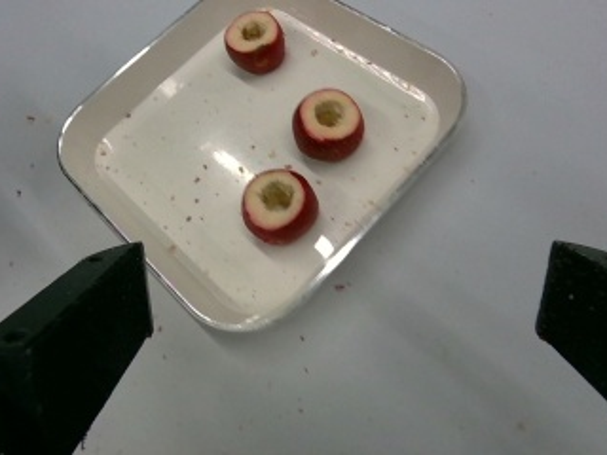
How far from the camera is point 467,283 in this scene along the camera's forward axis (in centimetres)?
16.1

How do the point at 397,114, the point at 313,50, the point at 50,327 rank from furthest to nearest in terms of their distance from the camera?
1. the point at 313,50
2. the point at 397,114
3. the point at 50,327

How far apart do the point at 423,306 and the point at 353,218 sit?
0.148ft

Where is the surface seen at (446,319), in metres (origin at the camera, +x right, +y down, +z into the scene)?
(0.055, 0.035, 0.157)

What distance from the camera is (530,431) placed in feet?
0.46

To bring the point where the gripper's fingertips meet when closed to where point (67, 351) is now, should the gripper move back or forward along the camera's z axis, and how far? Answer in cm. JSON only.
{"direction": "back", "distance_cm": 4.8}

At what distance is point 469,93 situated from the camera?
192 mm

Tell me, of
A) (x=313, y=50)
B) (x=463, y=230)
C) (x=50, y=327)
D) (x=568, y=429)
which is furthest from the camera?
(x=313, y=50)

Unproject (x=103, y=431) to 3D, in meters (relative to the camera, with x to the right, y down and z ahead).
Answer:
(-0.079, 0.080, 0.162)

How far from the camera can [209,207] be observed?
188 millimetres

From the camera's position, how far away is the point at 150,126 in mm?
212

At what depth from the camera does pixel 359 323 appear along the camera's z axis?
16.2 centimetres

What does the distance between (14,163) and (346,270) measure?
188 millimetres

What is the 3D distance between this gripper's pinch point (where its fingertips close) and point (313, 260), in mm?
59

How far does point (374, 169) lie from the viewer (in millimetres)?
182

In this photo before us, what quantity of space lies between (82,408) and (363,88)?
176mm

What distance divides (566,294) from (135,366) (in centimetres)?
15.6

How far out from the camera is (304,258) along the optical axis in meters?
0.17

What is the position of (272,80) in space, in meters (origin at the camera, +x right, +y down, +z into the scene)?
(-0.016, -0.075, 0.209)

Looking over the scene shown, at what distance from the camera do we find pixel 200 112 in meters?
0.21

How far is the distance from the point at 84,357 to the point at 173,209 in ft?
0.42

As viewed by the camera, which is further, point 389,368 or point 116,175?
point 116,175

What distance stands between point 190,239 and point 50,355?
0.12 metres

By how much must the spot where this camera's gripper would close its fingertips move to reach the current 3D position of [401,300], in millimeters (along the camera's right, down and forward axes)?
(29, 22, 50)

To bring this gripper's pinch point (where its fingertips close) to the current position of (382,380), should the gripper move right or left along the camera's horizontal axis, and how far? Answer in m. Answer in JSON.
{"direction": "right", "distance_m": 0.020}

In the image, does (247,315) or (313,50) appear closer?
(247,315)

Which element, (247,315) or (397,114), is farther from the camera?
(397,114)
